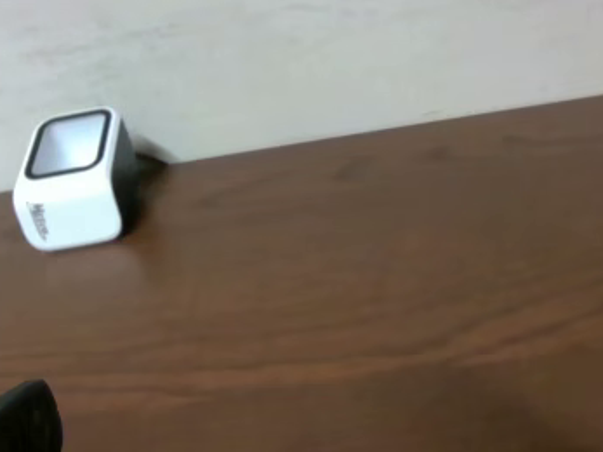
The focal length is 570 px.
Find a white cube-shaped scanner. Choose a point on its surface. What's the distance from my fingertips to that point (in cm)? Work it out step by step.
Where the fingertips would meet: at (329, 427), depth: about 9.5 cm
White cube-shaped scanner: at (75, 197), depth: about 46.6 cm
Ahead = object depth - fingertip depth = 46.6 - 9.5 = 37.1 cm
Right of the fingertips: about -21.1 cm
Down from the fingertips: about -5.3 cm
Total distance = sqrt(ahead^2 + right^2 + down^2) = sqrt(37.1^2 + (-21.1)^2 + (-5.3)^2) = 43.0 cm
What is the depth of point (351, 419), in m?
0.295
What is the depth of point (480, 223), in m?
0.429
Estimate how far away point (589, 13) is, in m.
0.538
